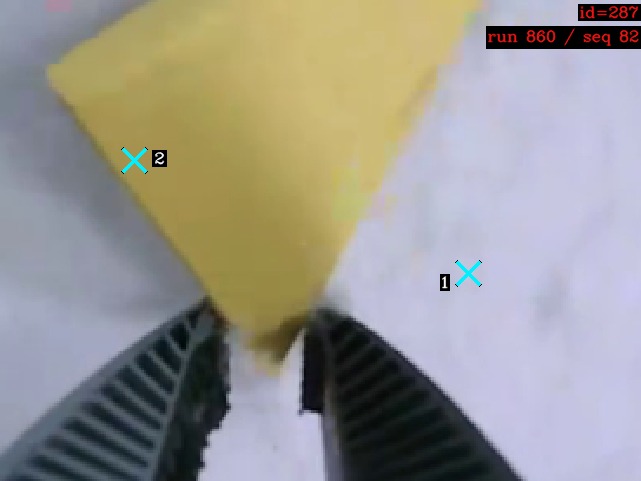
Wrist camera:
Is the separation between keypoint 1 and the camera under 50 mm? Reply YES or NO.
NO

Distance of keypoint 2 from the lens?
I'd say 95 mm.

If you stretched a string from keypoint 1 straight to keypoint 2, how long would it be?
Straight line: 58 mm.

